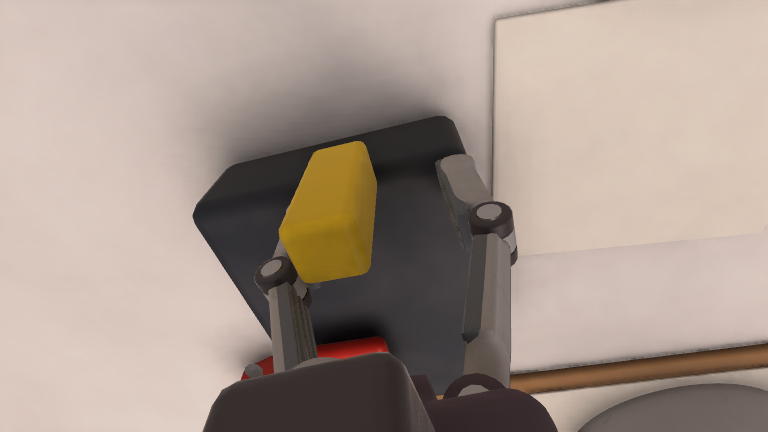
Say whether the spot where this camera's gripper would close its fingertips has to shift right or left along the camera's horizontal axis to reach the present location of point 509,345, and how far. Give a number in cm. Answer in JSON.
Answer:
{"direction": "right", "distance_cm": 2.6}

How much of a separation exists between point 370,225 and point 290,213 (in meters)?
0.024

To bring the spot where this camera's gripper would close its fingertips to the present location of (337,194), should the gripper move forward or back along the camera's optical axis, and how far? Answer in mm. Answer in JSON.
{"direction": "back", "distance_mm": 32}

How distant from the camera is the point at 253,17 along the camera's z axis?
0.510 feet

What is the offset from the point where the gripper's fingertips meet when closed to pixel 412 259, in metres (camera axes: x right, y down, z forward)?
(0.013, 0.020, 0.033)

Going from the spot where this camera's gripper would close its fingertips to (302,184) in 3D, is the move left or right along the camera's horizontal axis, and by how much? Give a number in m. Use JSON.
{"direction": "left", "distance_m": 0.023}

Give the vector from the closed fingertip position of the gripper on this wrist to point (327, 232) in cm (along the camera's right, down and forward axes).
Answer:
(-1.3, 0.4, -4.0)

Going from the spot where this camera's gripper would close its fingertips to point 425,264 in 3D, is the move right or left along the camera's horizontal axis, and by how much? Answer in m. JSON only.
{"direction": "right", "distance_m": 0.019}

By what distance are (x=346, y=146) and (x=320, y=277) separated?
4.8 cm

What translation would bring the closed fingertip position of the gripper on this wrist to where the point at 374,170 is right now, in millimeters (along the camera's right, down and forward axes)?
(-3, -17, 13)

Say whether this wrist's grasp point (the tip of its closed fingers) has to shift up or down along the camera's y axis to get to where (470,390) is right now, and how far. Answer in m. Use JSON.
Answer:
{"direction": "down", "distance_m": 0.030}

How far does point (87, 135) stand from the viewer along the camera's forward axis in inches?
7.37

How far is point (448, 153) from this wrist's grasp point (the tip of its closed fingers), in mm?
35

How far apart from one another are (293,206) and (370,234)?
0.023 metres

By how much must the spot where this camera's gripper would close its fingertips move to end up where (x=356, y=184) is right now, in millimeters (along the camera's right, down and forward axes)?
(-7, -8, -27)

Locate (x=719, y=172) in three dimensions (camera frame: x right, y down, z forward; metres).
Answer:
(0.170, -0.022, 0.187)

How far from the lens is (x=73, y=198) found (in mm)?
209

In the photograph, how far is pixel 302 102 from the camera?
175 mm

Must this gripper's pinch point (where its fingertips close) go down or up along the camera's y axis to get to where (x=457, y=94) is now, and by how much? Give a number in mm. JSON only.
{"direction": "up", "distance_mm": 56}

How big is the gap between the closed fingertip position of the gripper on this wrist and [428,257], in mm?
42
